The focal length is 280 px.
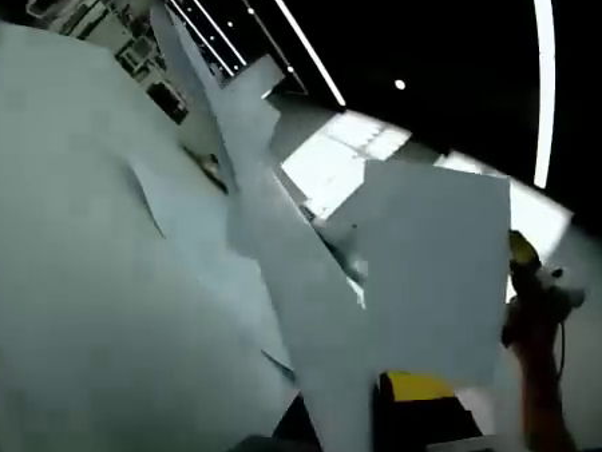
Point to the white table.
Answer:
(39, 293)

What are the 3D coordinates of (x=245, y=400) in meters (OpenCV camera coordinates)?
(-0.039, 0.101, 0.143)

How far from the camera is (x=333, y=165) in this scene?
4198mm

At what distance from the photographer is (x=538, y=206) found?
2248mm

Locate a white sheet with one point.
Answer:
[280,253]

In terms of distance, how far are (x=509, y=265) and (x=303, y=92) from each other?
6.393m

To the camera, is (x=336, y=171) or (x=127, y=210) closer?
(x=127, y=210)

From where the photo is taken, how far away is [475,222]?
30.5 cm

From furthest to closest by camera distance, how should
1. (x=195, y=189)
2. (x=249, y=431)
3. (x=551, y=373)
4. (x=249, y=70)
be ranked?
(x=249, y=70) → (x=195, y=189) → (x=551, y=373) → (x=249, y=431)

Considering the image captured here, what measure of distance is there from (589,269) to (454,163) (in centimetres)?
209.2

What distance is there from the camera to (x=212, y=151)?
0.727m

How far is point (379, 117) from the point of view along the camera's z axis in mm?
4363

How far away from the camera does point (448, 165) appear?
3.136m

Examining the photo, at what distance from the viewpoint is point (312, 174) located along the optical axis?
4.325 meters

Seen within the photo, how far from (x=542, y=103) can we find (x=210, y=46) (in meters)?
7.229

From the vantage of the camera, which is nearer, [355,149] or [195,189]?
[195,189]

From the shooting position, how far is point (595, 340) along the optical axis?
125.8 cm

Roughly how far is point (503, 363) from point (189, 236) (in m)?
2.507

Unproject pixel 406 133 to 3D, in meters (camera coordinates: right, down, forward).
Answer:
(1.502, -1.408, 3.839)
